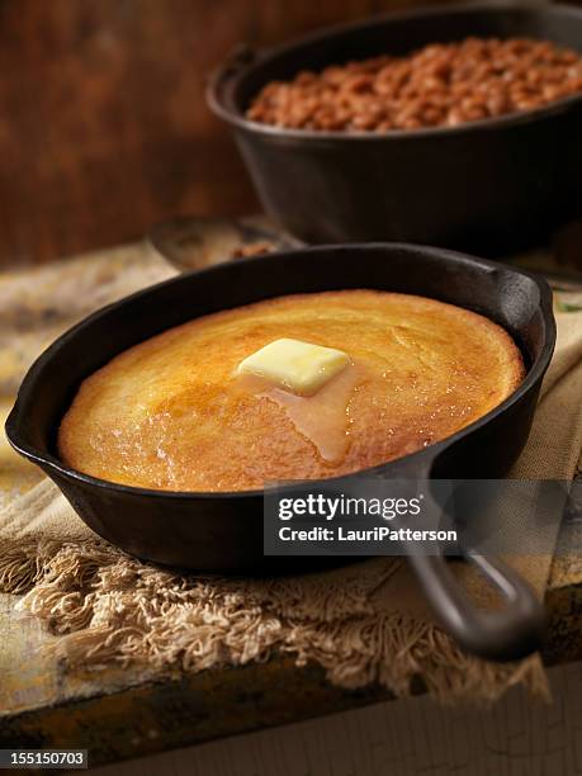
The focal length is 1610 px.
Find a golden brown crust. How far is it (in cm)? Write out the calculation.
Pixel: (256, 435)
Endpoints: (58, 435), (519, 351)
Size in the image = √((519 - 58)² + (435 - 351)²) = 469 px
Real size ≈ 22.8 cm
Depth = focal length × real size / size in the image = 1610 × 22.8 / 469 = 78.3 cm
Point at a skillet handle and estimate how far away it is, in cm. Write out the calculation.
Pixel: (479, 623)
Endpoints: (408, 559), (539, 644)
Size in the image = √((539 - 408)² + (644 - 559)²) = 156 px
Real size ≈ 6.0 cm
Depth = focal length × real size / size in the image = 1610 × 6.0 / 156 = 61.9 cm
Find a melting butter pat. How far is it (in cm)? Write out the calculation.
Pixel: (296, 365)
Endpoints: (239, 364), (346, 365)
Size in the image = √((346 - 239)² + (365 - 364)²) = 107 px
Real size ≈ 5.2 cm
Depth = focal length × real size / size in the image = 1610 × 5.2 / 107 = 78.2 cm
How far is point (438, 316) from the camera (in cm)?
84.8
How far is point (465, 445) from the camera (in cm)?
69.9
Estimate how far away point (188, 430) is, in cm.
76.6
